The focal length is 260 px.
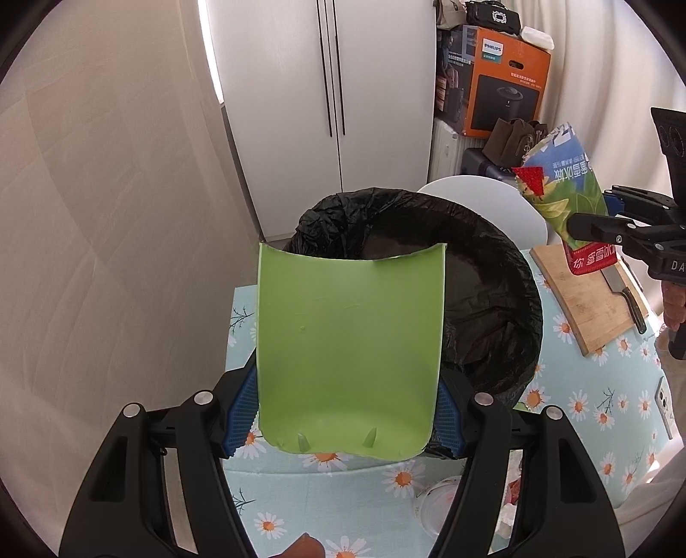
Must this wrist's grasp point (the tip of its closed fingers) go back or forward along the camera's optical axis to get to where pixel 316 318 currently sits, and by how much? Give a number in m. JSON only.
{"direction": "back", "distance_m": 0.028}

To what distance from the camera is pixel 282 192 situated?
135.6 centimetres

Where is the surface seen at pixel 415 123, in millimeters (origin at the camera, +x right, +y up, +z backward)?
(366, 781, -1126)

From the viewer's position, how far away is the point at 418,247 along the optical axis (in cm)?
31.9

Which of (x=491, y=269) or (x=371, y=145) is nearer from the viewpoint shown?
(x=491, y=269)

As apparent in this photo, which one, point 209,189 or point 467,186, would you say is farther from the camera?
point 209,189

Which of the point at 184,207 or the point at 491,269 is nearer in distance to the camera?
the point at 491,269

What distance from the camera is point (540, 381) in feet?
0.971

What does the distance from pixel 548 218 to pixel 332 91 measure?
1171 millimetres

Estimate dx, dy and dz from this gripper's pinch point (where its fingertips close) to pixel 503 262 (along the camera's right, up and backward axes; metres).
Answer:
(0.164, 0.052, -0.103)

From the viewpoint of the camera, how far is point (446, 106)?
1.002 m

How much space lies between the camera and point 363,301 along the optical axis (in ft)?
0.333

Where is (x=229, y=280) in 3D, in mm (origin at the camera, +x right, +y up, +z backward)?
(-413, -3, -905)

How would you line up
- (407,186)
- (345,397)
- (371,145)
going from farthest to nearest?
(407,186) > (371,145) > (345,397)

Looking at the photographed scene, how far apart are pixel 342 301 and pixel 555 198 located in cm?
14.7

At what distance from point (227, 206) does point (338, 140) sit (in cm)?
62.8

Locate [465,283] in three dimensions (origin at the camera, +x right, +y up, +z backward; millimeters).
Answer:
(152, -5, -301)

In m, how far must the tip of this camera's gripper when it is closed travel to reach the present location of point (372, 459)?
0.232

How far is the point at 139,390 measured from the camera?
13.69 inches

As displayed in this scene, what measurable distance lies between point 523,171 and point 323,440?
0.586ft

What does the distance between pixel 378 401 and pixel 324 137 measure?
1.285 m

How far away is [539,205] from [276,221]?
1501 mm

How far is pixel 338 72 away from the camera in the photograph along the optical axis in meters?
0.898

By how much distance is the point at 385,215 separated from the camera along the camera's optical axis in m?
0.289

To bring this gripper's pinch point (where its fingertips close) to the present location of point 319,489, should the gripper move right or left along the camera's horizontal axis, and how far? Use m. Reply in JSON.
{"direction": "left", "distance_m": 0.028}

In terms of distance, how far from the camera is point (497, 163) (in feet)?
2.903

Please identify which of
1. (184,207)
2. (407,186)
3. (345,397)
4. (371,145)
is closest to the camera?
(345,397)
